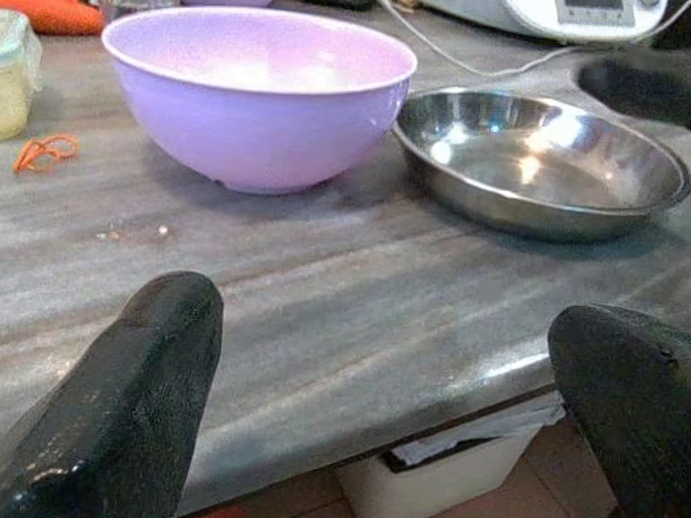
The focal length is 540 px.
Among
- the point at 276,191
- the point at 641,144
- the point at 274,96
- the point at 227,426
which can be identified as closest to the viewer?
the point at 227,426

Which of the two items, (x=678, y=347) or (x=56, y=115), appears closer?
(x=678, y=347)

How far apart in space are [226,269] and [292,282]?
0.027 m

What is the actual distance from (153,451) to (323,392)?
0.353 ft

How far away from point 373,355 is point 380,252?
0.209 feet

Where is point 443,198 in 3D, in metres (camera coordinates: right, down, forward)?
(0.050, -0.031, 0.270)

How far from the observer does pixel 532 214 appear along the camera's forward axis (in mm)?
245

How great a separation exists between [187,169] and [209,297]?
0.206m

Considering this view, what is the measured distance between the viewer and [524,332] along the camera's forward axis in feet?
0.678

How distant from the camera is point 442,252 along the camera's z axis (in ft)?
0.805

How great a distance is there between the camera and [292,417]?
0.538 ft

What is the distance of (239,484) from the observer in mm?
150

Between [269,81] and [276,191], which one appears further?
[269,81]

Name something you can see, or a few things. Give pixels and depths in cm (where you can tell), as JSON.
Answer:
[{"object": "bowl", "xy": [260, 88]}, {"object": "dish", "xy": [536, 162], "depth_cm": 32.1}]

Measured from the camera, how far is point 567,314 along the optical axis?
97 millimetres

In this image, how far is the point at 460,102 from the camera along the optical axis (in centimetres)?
32.7

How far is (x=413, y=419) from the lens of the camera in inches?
6.83

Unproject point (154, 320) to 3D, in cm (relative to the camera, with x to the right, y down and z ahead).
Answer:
(-2.8, 0.9, 7.8)
